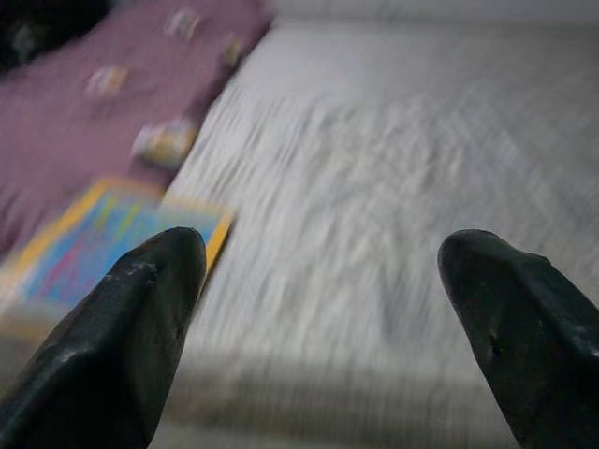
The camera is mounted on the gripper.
depth reading for the book at pixel (x=103, y=238) ... 377 mm.
lens-to-spot at (x=173, y=157) distance ... 532 mm.
the spot at (x=369, y=118) distance from viewpoint ... 668 mm.
